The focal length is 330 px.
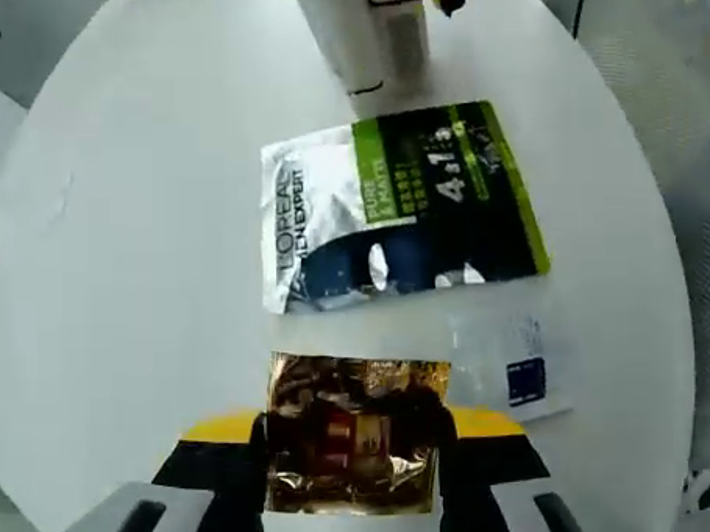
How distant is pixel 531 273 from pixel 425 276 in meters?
0.058

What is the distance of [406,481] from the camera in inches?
3.83

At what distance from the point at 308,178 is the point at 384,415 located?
14.8 centimetres

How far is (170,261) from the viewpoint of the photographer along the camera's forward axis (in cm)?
21.0

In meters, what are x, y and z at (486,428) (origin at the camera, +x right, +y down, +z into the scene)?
(0.039, 0.047, 0.083)

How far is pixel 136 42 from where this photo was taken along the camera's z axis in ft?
1.217

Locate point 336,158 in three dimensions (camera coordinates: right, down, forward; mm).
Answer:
(-11, -67, 200)

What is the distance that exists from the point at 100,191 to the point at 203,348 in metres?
0.223

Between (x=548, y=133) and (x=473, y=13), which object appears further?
(x=473, y=13)

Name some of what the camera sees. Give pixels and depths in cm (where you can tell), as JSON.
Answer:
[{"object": "white table", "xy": [124, 276], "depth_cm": 21.8}, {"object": "gold sachet", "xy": [355, 432], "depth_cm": 10.3}, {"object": "small clear sachet", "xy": [514, 362]}]

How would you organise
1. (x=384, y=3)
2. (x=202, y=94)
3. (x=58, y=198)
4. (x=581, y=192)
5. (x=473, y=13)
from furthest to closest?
(x=58, y=198) > (x=202, y=94) > (x=473, y=13) > (x=581, y=192) > (x=384, y=3)

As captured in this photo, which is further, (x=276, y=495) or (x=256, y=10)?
(x=256, y=10)

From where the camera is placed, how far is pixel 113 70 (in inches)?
14.11

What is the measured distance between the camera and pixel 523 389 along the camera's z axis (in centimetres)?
14.4

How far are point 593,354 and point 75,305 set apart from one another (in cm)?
39.9

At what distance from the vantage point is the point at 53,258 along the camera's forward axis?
0.257 metres

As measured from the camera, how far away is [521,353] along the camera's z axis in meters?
0.149

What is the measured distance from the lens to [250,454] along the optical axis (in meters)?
0.073
